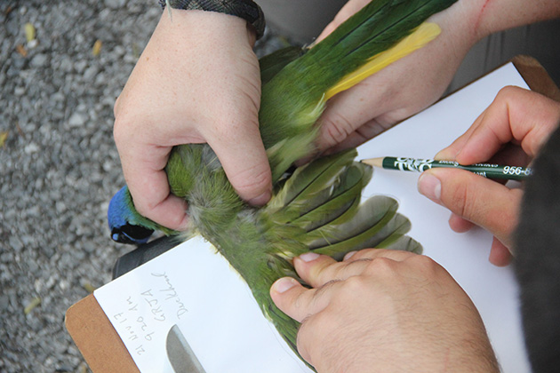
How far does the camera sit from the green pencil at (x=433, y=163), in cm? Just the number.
44.9

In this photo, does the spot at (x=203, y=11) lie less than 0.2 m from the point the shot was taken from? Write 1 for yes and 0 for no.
0

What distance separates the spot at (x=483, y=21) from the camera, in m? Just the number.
0.493

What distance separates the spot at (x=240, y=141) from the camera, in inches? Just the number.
17.6

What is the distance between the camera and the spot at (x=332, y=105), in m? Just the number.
0.499

